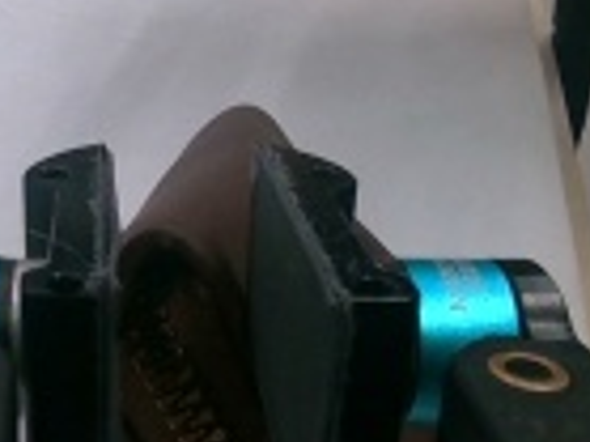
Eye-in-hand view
farther from viewpoint pixel column 205, row 312 vs pixel column 519, row 2:
pixel column 519, row 2
Euclidean distance pixel column 519, row 2 to pixel column 6, row 291:
35.0 cm
pixel column 481, row 2 to pixel column 303, row 40 depth separation:
5.4 cm
camera range to pixel column 201, row 380:
9.4 cm
pixel column 498, row 53 camera range:
35.9 cm
depth reading for pixel column 6, row 291:
8.0 cm
line length pixel column 201, row 380 to pixel column 498, row 53:
28.8 cm
